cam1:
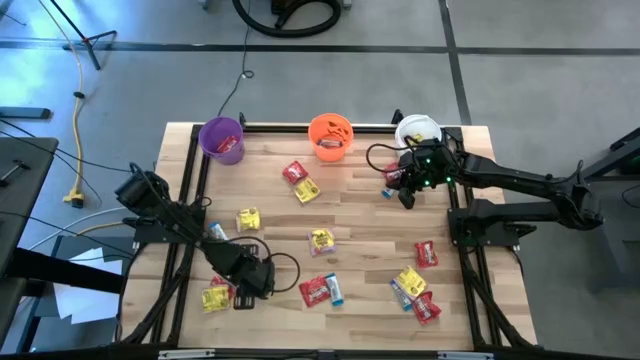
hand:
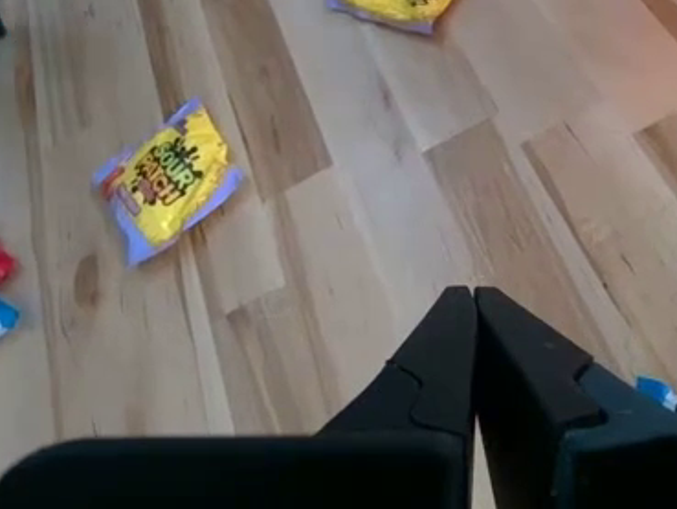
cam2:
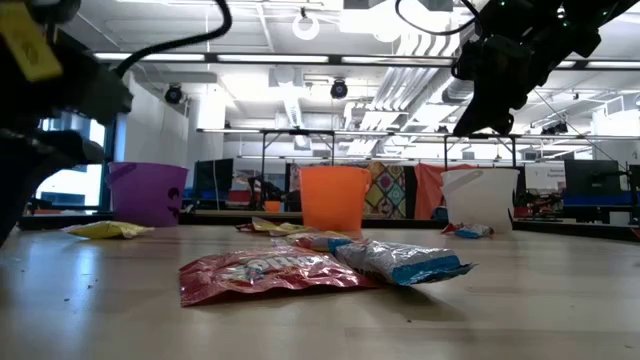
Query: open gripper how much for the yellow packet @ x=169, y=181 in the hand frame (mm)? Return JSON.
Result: {"value_mm": 74}
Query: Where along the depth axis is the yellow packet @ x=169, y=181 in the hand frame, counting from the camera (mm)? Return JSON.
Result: {"value_mm": 325}
